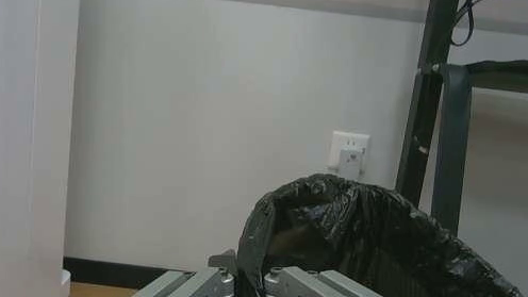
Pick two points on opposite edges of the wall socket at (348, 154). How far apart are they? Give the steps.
Real span ≈ 7.6 cm
Edges: (330, 152), (365, 157)
Span in pixels = √((365 - 330)² + (157 - 152)²) = 35 px
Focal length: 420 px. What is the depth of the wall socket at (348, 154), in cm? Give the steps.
Distance from the camera = focal length · real span / span in pixels = 420 · 7.6 / 35 = 91.2 cm
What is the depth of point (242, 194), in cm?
97.0
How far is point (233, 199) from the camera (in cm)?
97.2
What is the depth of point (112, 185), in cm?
97.4
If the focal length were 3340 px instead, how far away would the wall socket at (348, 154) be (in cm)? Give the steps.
Distance from the camera = focal length · real span / span in pixels = 3340 · 7.6 / 35 = 725.3 cm
